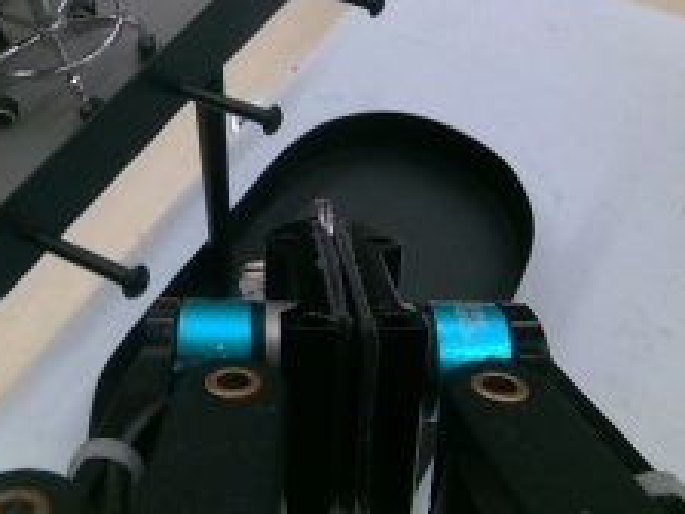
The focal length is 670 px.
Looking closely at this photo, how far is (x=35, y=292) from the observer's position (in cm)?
37.4

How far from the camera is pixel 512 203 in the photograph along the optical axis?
0.403m

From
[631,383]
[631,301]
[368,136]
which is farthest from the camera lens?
[368,136]

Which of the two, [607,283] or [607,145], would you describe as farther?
[607,145]

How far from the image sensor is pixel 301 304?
8.9cm

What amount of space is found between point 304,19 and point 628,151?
0.822 feet

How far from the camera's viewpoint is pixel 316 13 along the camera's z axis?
0.518 m

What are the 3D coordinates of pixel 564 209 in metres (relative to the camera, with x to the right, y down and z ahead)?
(0.131, -0.029, 0.418)

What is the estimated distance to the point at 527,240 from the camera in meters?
0.388

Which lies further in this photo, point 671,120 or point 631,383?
point 671,120

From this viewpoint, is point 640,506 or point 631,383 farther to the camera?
point 631,383

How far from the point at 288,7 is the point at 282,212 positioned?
211 mm

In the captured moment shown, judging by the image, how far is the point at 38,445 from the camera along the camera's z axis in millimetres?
317

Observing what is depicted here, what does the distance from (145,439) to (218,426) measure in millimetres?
13

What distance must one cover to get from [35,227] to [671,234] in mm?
363

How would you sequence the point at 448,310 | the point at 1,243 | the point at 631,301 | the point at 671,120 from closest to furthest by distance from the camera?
1. the point at 448,310
2. the point at 1,243
3. the point at 631,301
4. the point at 671,120

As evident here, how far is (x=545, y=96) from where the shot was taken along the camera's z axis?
0.472m

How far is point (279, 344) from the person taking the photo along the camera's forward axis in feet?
0.277

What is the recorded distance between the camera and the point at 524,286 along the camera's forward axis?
0.386 meters

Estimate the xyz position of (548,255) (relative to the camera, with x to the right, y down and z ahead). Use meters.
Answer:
(0.117, -0.001, 0.398)

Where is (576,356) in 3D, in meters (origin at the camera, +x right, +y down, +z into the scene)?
(0.120, 0.052, 0.364)

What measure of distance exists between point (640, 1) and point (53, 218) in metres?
0.531
